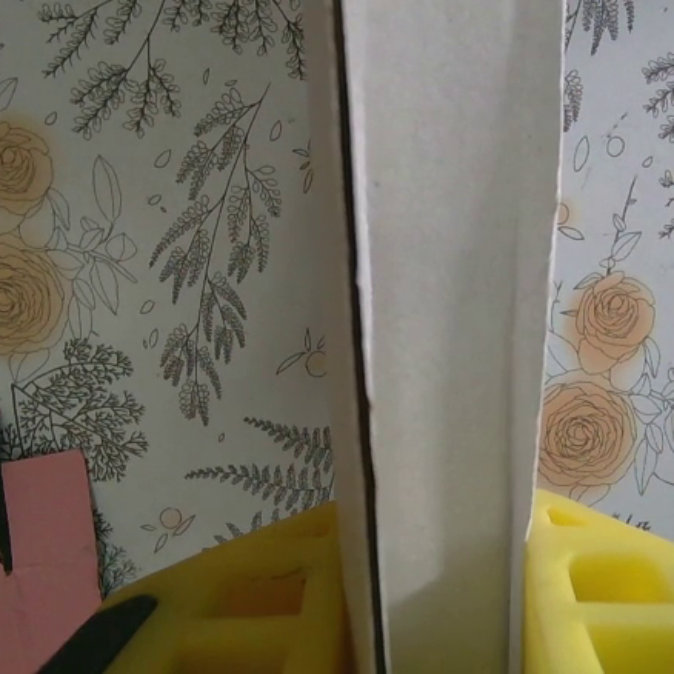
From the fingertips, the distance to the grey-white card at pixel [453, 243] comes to 2 in.
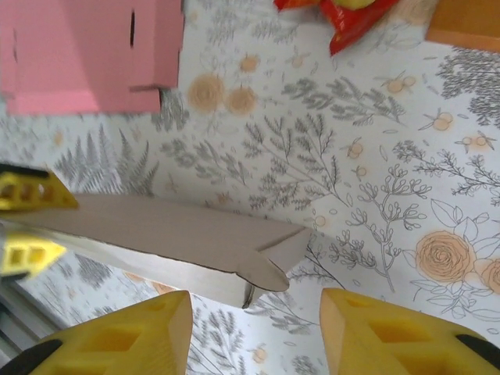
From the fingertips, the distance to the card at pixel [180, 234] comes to 4 in.
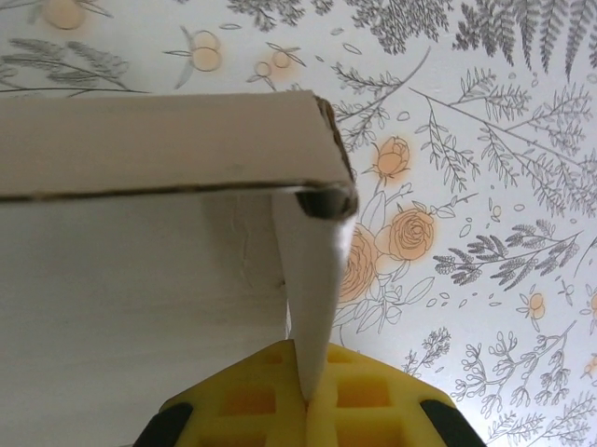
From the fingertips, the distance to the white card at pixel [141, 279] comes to 3 in.
